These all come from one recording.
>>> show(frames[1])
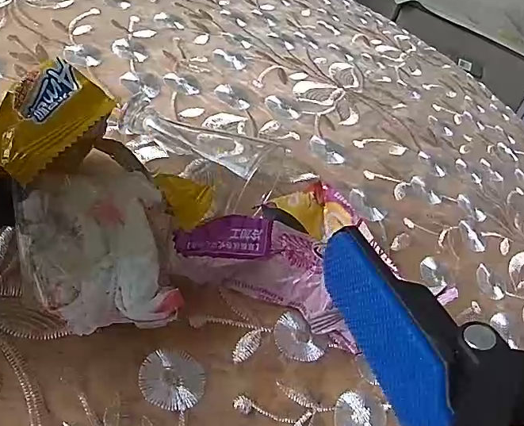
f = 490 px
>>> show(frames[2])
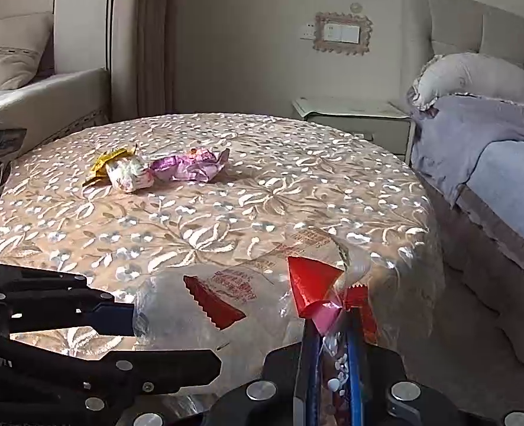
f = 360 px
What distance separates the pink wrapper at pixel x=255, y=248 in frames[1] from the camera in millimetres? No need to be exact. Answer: The pink wrapper at pixel x=255, y=248 in frames[1] sits about 190mm away.
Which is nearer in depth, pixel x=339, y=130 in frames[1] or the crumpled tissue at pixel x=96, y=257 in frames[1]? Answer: The crumpled tissue at pixel x=96, y=257 in frames[1] is nearer.
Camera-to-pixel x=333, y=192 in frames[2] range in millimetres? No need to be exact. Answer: Pixel x=333, y=192 in frames[2] sits about 457mm away.
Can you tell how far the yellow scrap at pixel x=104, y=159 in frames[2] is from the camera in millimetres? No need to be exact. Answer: I'd say 448mm.
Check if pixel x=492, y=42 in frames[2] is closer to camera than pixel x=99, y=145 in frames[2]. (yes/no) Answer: no
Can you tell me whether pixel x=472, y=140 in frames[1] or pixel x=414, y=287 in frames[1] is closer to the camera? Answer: That's pixel x=414, y=287 in frames[1].
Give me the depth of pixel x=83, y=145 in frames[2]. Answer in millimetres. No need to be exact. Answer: Maybe 675mm.
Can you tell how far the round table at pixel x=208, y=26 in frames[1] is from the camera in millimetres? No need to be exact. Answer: Its depth is about 354mm.
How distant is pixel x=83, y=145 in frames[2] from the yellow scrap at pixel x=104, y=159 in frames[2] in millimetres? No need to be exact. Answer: 285mm
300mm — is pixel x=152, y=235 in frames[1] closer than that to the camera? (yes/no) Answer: yes
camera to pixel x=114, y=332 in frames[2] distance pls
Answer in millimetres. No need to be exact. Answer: Somewhere near 177mm.
